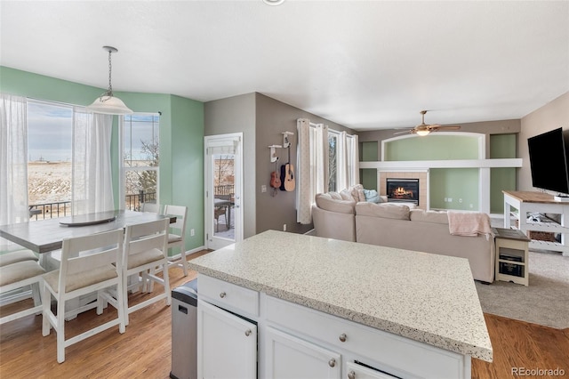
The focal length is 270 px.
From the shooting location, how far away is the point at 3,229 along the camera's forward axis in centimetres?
258

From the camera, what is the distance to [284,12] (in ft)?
6.73

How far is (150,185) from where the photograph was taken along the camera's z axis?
434 cm

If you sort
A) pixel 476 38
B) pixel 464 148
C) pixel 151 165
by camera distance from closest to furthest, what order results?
pixel 476 38, pixel 151 165, pixel 464 148

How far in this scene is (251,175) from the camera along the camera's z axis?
425cm

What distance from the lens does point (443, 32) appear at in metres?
2.38

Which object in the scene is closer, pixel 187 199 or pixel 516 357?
pixel 516 357

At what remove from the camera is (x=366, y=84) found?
3.84 meters

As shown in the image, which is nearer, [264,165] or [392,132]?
[264,165]

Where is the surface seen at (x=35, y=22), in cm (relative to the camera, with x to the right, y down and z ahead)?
(-203, -136, 219)

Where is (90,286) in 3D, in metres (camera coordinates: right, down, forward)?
(-1.57, 0.78, 2.17)

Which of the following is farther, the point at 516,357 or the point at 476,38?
the point at 476,38

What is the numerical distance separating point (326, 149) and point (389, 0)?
4011 mm

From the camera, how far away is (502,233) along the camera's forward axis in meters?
3.33

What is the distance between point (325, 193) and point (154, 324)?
374cm

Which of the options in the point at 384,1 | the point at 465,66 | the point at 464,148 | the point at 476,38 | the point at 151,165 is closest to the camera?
the point at 384,1

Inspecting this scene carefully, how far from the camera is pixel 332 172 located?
696cm

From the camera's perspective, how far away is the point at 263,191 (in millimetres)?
4383

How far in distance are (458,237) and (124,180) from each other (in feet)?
15.6

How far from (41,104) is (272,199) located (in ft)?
11.0

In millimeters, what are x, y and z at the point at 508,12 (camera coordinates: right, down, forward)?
(1739, -1367, 2082)

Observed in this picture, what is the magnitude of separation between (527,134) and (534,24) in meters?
4.99

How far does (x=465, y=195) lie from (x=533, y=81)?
4.63 meters
